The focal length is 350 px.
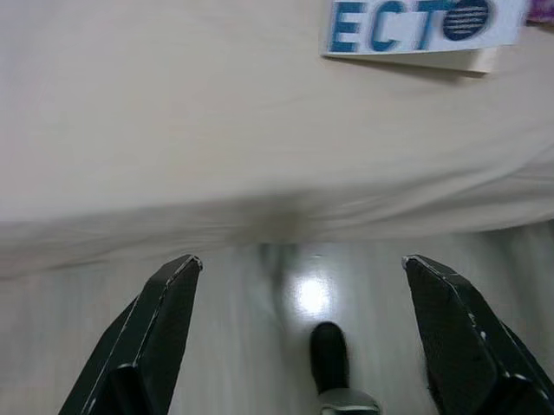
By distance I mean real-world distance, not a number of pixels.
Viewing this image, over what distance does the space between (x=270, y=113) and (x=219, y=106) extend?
0.05m

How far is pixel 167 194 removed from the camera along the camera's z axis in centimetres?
32.7

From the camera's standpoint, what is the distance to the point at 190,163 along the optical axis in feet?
1.06

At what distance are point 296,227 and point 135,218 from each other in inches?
6.38

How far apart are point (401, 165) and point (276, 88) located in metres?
0.13

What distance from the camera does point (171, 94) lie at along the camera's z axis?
337mm

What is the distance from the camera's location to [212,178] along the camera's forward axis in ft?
1.05

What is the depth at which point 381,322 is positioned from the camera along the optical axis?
0.67m

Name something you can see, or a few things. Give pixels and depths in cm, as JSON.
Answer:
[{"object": "floor", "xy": [294, 293], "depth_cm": 69.6}]

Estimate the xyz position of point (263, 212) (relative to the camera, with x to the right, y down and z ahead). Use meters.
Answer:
(-0.013, 0.005, 0.346)

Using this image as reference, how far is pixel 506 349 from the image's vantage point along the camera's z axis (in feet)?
0.23

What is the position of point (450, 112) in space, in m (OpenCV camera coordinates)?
(0.154, -0.085, 0.311)

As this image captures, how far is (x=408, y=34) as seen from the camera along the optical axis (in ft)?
0.94

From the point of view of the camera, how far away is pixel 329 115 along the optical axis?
12.62 inches

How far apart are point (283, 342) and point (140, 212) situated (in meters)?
0.45
